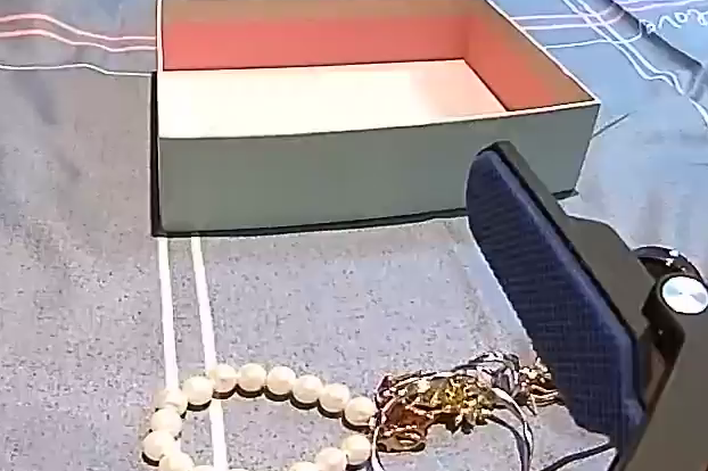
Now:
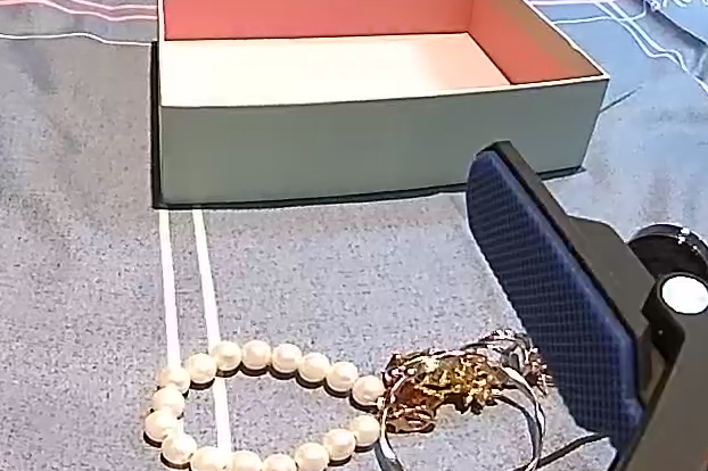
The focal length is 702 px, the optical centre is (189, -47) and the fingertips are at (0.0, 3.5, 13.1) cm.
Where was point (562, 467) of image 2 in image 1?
out of view
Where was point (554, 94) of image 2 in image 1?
[549, 120]
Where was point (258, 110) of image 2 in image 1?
[256, 140]
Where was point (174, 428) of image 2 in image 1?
[171, 447]
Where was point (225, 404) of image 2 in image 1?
[220, 424]
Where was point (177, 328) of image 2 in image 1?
[175, 352]
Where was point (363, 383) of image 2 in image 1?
[355, 404]
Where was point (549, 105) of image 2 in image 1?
[544, 130]
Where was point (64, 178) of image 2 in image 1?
[66, 207]
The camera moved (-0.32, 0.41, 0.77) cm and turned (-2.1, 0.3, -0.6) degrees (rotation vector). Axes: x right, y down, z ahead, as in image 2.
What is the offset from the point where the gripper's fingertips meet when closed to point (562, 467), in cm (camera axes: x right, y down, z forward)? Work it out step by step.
Match in image 1: out of view, so can't triangulate
Depth by eye ≈ 13.6 cm
Right of the camera ≈ 10.5 cm
Down from the camera ≈ 14.4 cm
Offset = (right, down, depth) − fingertips = (10.5, 14.4, 13.6) − (0.0, 3.5, 13.1) = (10.5, 10.9, 0.5) cm
Would the fingertips close on that exact spot? no
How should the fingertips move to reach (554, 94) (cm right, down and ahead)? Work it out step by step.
Match in image 1: (549, 120)
Lens distortion: too large to triangulate
Depth by eye ≈ 26.4 cm
Right of the camera ≈ 15.5 cm
Down from the camera ≈ 6.0 cm
Offset = (right, down, depth) − fingertips = (15.5, 6.0, 26.4) − (0.0, 3.5, 13.1) = (15.5, 2.5, 13.3) cm
Would the fingertips close on that exact spot? no
